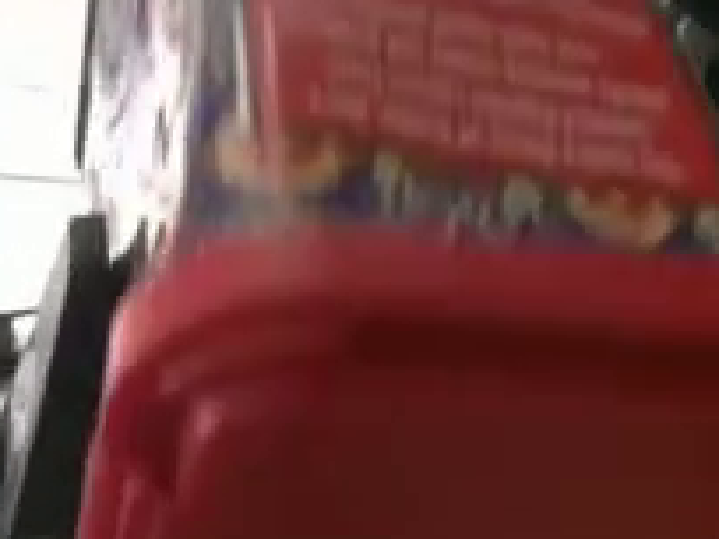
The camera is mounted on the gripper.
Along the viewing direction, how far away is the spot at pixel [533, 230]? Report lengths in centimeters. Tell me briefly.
The estimated depth of the spot at pixel [533, 230] from the camera is 6.8 cm.
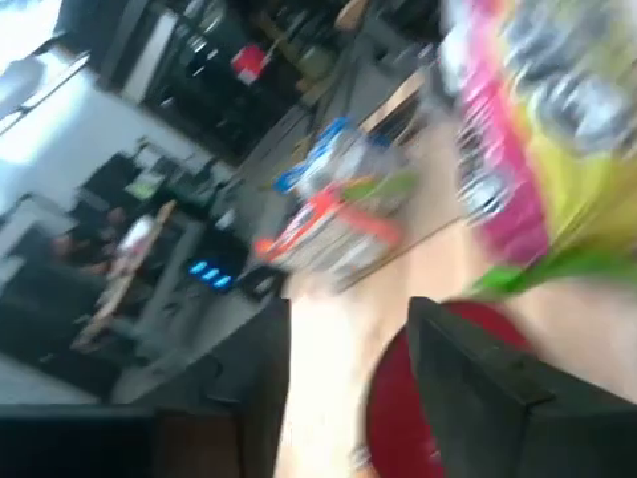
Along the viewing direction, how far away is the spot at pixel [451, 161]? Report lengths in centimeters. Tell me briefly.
The estimated depth of the spot at pixel [451, 161] from the camera is 46.9 cm.
